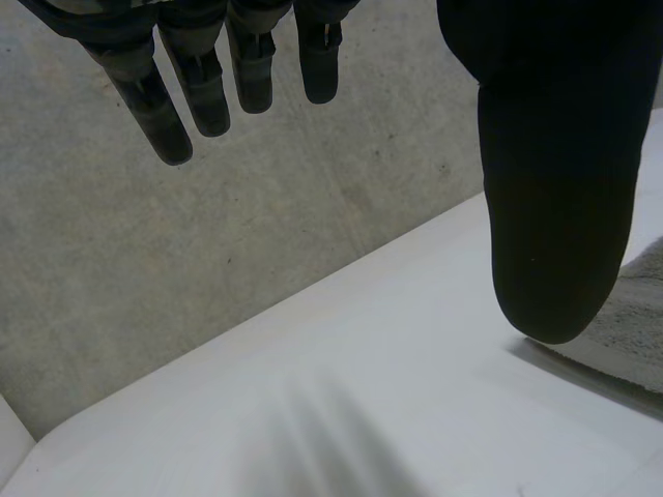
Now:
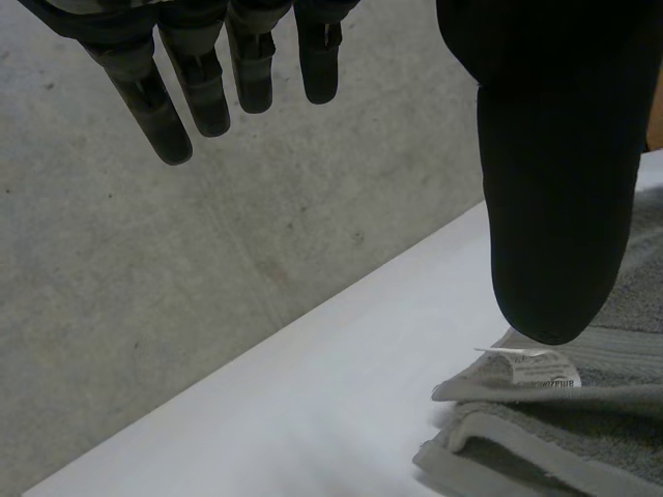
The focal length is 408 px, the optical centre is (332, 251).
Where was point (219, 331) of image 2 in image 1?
[304, 253]
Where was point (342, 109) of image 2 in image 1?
[436, 31]
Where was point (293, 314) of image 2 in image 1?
[376, 242]
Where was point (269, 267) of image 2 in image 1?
[355, 194]
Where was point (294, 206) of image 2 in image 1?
[382, 133]
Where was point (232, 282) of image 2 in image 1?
[319, 206]
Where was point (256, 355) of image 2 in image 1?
[340, 278]
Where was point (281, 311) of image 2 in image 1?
[364, 238]
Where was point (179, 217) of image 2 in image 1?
[271, 138]
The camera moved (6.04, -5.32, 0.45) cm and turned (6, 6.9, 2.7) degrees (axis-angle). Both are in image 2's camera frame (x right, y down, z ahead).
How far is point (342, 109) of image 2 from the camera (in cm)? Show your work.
Match in image 1: (436, 31)
Lens distortion: small
Without the rotation = (436, 31) rotated by (-6, -6.9, -2.7) degrees = (373, 84)
Disparity in x = 373 − 342 = 31 px
Pixels from centre = 373 − 332 = 41 px
Depth = (focal length × move right − pixels from centre × move ahead) ÷ disparity = (408 × 6.04 − 41 × 0.45) ÷ 31 = (2464.32 − 18.45) ÷ 31 = 2445.87 ÷ 31 = 78.9 cm
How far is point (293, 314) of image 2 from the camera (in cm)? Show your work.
Match in image 1: (376, 242)
Lens distortion: small
Without the rotation = (376, 242) rotated by (-6, -6.9, -2.7) degrees = (327, 284)
Disparity in x = 327 − 293 = 34 px
Pixels from centre = 327 − 332 = -5 px
Depth = (focal length × move right − pixels from centre × move ahead) ÷ disparity = (408 × 6.04 − (-5) × 0.45) ÷ 34 = (2464.32 − (-2.25)) ÷ 34 = 2466.57 ÷ 34 = 72.5 cm
